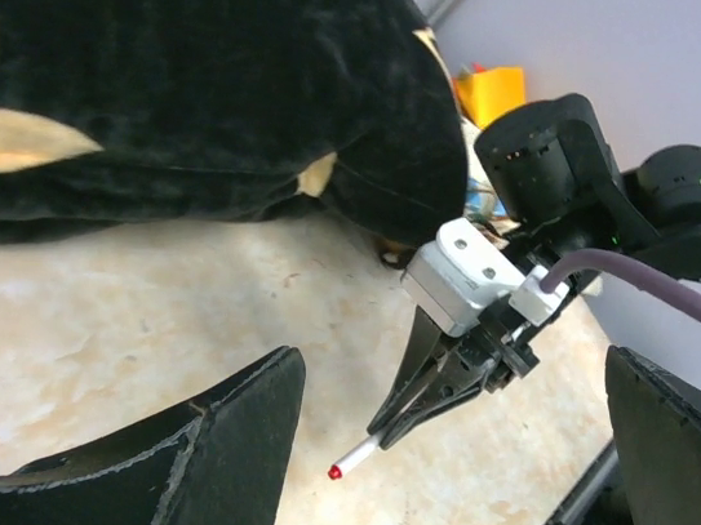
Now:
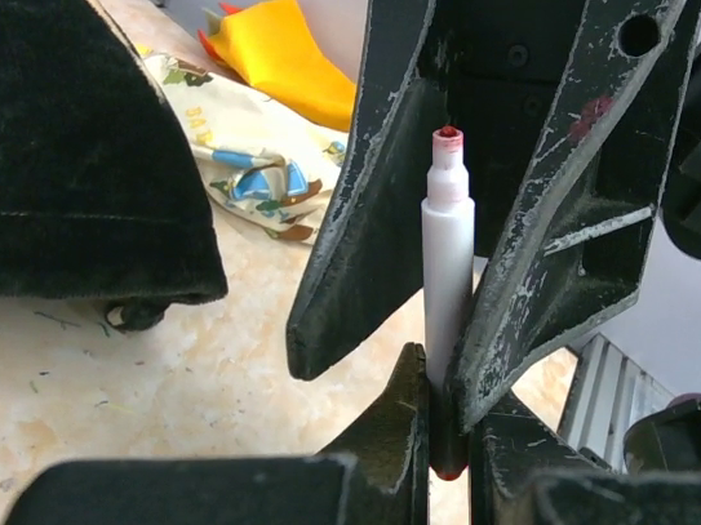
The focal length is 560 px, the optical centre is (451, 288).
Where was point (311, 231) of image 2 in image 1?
[499, 238]
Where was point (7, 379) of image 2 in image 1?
[335, 273]
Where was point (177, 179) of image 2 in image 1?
[458, 194]
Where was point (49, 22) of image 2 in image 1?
[439, 103]
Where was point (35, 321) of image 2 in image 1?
[348, 245]
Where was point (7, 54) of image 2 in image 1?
[422, 118]
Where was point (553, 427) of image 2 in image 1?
moved
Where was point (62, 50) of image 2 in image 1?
[440, 118]
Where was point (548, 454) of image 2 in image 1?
on the gripper
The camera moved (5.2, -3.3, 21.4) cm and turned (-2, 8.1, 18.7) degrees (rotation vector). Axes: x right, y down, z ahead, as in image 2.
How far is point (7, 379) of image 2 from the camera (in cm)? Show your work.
Same point in image 1: (335, 273)
Lens distortion: too large to triangulate
Depth ~ 29.2 cm
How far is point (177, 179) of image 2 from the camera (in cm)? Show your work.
Same point in image 1: (458, 194)
Lens distortion: small
Without the rotation = (458, 194) rotated by (2, -8.1, -18.7) degrees = (345, 189)
Disparity in x = 345 - 177 = 168 px
Pixels from centre = 345 - 451 = -106 px
Depth = (focal length * move right - pixels from centre * move ahead) / disparity = (560 * 5.2 - (-106) * 21.4) / 168 = (2912 - (-2268.4)) / 168 = 5180.4 / 168 = 30.8 cm
